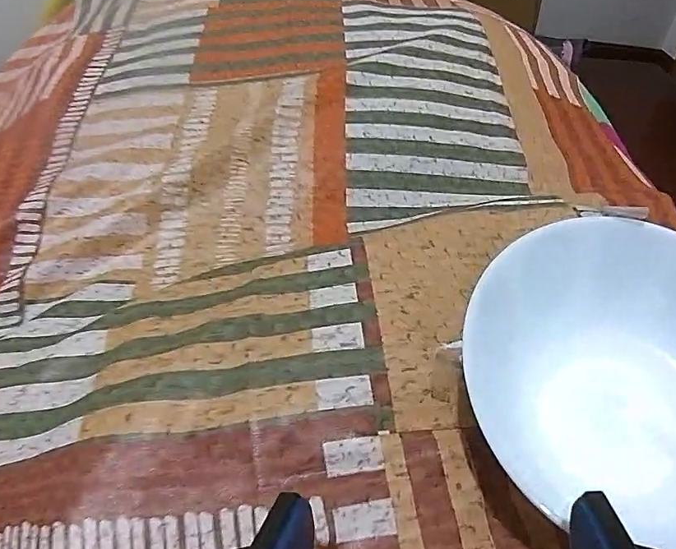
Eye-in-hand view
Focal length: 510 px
The bed @ (180, 270) is at a depth of 27 centimetres.
The 3D distance between the white bowl @ (641, 385) and the bed @ (180, 270) comes to 23 centimetres.
In camera coordinates, the point at (353, 106) has a depth of 33 centimetres.
From the camera, the point at (643, 84) is more distant than the point at (517, 105) by 132 centimetres.
Measured from the camera, the closer of the white bowl @ (641, 385) and the point at (648, 114) is the white bowl @ (641, 385).
Along the camera's viewing axis, the point at (243, 136) is 31 centimetres out.
